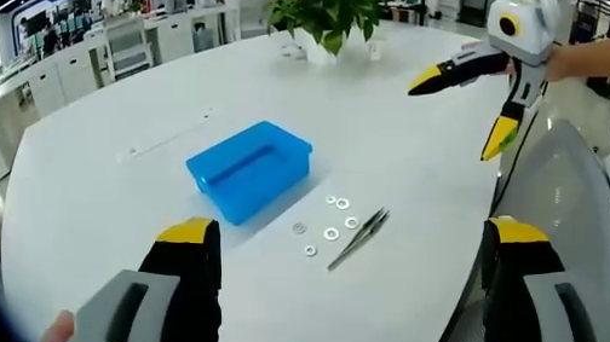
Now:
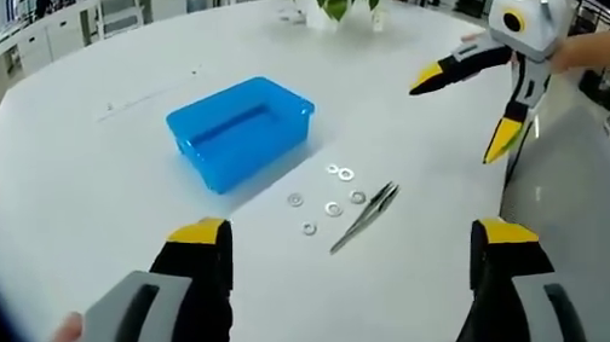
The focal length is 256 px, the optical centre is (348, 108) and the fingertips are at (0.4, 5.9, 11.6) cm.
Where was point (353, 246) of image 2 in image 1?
[348, 265]
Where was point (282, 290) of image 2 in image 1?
[288, 302]
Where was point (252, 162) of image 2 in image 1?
[261, 198]
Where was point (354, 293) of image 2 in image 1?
[348, 302]
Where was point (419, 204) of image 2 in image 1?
[408, 226]
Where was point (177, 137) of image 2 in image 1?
[196, 178]
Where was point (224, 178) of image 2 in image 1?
[239, 212]
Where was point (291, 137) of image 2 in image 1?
[294, 173]
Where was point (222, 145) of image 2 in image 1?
[235, 184]
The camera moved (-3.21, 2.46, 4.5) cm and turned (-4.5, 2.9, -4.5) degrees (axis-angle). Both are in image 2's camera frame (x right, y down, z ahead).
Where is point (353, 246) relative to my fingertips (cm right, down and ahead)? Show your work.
Match in image 1: (348, 265)
Lens distortion: too large to triangulate
Estimated depth ≈ 22.4 cm
Right of the camera ≈ 0.5 cm
Down from the camera ≈ 13.6 cm
From the fingertips = (right, down, depth) - fingertips = (0.5, 13.6, 22.4) - (0.4, 5.9, 11.6) = (0.1, 7.7, 10.8) cm
If I closed now, would that point be between the fingertips? no
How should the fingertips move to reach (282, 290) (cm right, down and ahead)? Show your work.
Match in image 1: (288, 302)
Lens distortion: too large to triangulate
Estimated depth ≈ 17.4 cm
Right of the camera ≈ -5.7 cm
Down from the camera ≈ 15.8 cm
From the fingertips = (right, down, depth) - fingertips = (-5.7, 15.8, 17.4) - (0.4, 5.9, 11.6) = (-6.1, 9.9, 5.8) cm
If I closed now, would that point be between the fingertips? no
